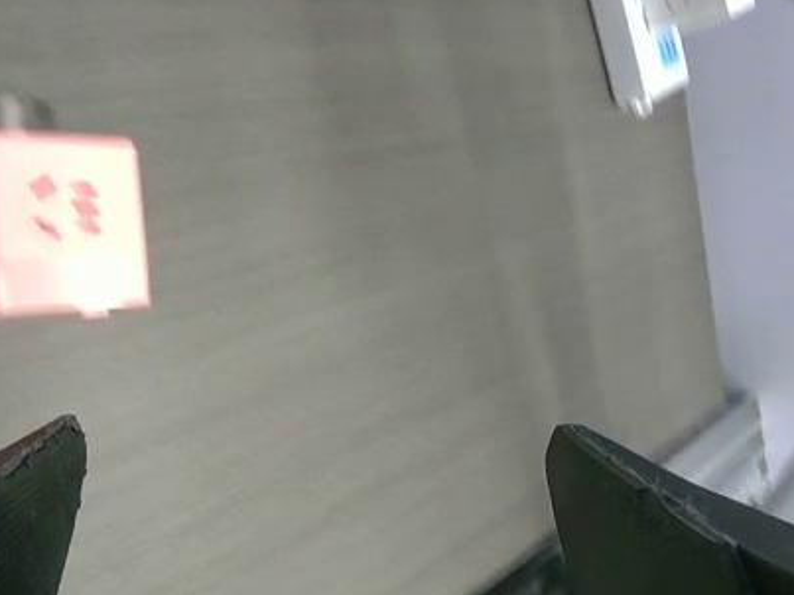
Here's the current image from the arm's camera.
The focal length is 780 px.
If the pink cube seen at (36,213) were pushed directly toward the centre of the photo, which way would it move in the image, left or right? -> Right
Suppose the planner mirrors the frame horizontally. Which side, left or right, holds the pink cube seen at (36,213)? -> Right
